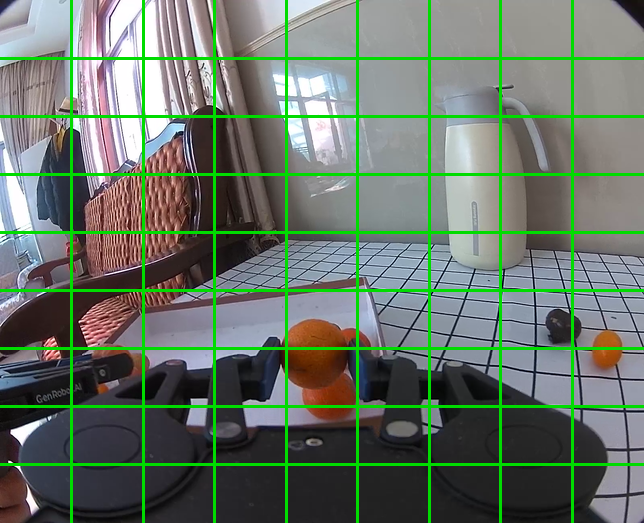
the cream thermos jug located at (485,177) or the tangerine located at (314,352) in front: tangerine
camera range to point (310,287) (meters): 0.366
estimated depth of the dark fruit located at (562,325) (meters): 0.210
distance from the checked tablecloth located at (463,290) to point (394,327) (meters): 0.123
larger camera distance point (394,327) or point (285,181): point (285,181)
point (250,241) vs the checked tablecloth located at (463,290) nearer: checked tablecloth located at (463,290)
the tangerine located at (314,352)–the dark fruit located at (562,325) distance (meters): 0.250
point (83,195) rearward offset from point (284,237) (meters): 0.848
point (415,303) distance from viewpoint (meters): 0.366
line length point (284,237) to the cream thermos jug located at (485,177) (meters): 0.571
